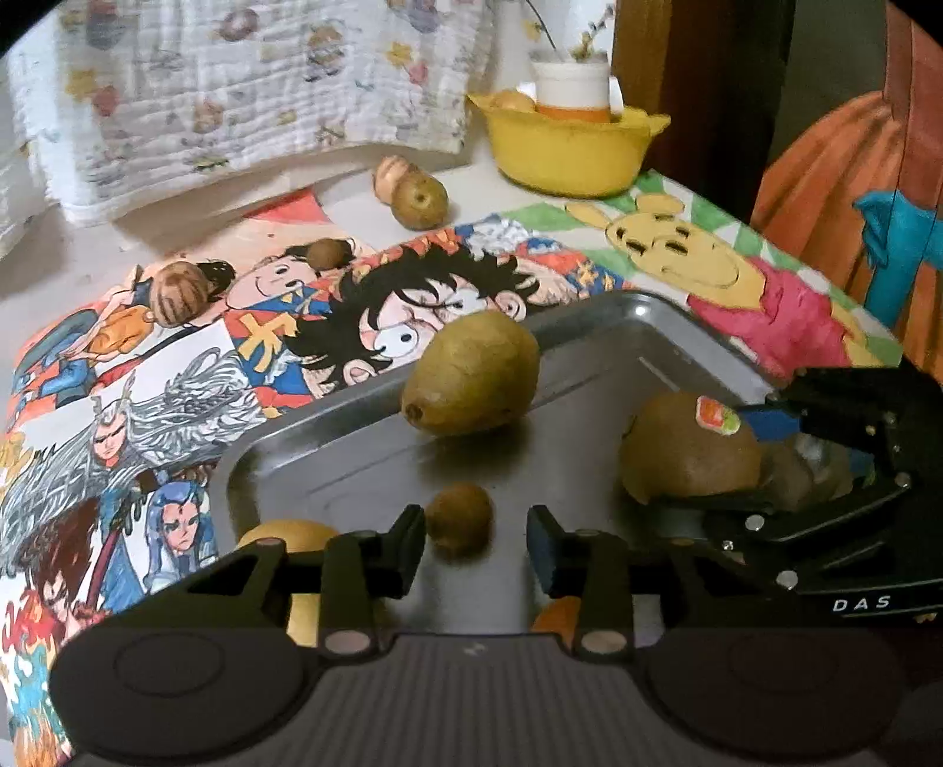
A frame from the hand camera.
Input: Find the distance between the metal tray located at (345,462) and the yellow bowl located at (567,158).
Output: Estimated: 35.2 cm.
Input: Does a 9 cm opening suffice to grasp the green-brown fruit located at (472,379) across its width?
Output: yes
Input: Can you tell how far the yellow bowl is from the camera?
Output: Its depth is about 37.2 cm.
